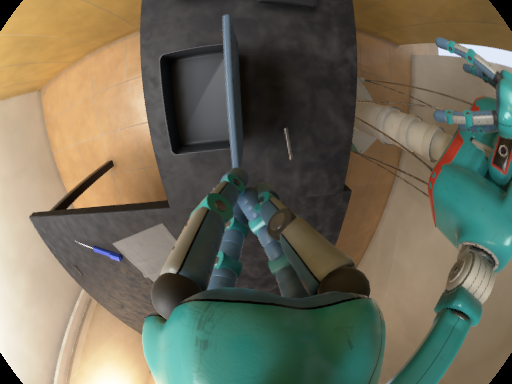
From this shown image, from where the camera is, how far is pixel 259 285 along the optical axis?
61.3 cm

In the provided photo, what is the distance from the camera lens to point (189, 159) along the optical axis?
350mm

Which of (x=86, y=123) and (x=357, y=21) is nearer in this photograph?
(x=357, y=21)

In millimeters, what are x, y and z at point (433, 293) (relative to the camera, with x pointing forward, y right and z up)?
(803, 1454, -832)

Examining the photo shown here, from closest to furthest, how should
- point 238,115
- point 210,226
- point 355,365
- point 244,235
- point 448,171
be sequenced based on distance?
point 355,365, point 210,226, point 244,235, point 238,115, point 448,171

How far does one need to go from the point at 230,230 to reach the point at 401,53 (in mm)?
1730

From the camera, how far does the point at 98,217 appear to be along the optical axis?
15.33 inches

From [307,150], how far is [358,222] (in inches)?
61.51

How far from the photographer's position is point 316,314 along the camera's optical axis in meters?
0.03

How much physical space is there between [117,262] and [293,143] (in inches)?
27.21

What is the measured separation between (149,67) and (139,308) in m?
1.05

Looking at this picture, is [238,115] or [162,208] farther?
[162,208]

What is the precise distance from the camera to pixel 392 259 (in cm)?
140.2

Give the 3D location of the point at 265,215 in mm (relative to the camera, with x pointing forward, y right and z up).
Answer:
(94, 5, -12)

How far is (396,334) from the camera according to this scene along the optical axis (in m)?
1.08

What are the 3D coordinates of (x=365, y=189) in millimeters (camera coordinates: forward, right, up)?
(1387, 952, 22)

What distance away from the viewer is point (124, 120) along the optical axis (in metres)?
0.89

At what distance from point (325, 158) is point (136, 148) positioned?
1.15 meters

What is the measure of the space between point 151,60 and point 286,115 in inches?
11.29

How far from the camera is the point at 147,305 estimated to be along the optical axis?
66.6 cm

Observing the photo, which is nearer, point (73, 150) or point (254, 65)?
point (254, 65)

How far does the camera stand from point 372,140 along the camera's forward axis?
2.969 ft

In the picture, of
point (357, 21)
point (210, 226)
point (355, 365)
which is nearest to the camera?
point (355, 365)
